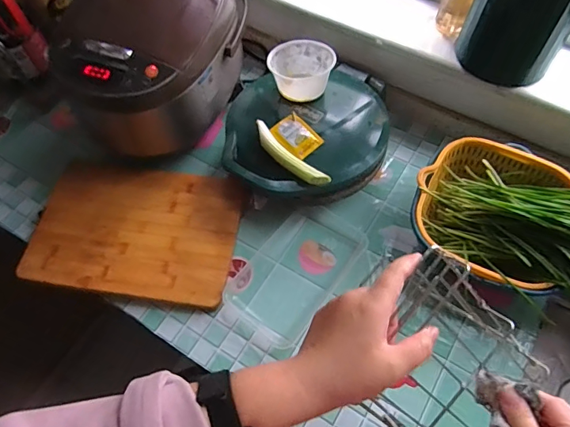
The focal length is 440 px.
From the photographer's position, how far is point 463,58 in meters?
0.723

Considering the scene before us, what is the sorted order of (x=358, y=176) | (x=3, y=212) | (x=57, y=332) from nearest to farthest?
(x=358, y=176) → (x=3, y=212) → (x=57, y=332)

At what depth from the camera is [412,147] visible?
2.778 feet

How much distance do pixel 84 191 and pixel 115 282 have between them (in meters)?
0.202

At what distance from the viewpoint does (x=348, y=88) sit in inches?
31.13

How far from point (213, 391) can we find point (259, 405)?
35 millimetres

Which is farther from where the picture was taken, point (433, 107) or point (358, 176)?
point (433, 107)

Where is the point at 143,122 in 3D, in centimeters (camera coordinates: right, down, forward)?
(-24.1, -15.5, 74.4)

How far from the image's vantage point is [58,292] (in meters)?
0.997

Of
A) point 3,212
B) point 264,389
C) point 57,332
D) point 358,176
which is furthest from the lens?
point 57,332

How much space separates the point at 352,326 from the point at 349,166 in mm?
414

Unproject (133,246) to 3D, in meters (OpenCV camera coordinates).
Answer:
(-0.259, 0.056, 0.743)

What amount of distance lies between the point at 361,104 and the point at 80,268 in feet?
1.826

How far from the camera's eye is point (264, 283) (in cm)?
72.6

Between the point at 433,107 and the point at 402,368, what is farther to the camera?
the point at 433,107

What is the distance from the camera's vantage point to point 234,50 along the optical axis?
764 millimetres

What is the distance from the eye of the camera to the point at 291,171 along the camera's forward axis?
696mm

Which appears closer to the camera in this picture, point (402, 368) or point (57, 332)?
point (402, 368)

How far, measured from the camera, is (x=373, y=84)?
807 mm

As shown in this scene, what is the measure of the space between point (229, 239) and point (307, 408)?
455 mm

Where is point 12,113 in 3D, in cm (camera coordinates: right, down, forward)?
(-57.6, -21.1, 92.1)

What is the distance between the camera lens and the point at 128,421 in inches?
11.70

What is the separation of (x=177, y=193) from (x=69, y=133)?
0.280 meters
